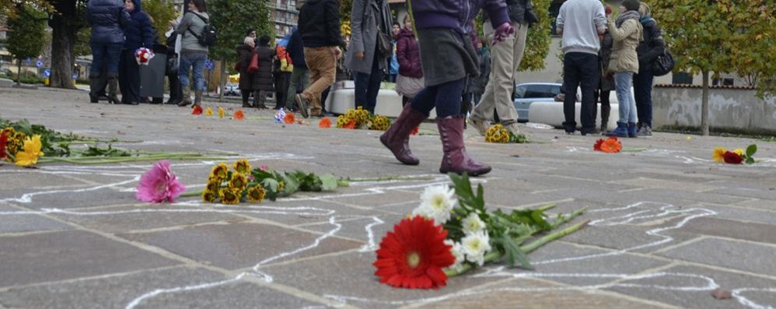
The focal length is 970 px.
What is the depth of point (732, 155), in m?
7.129
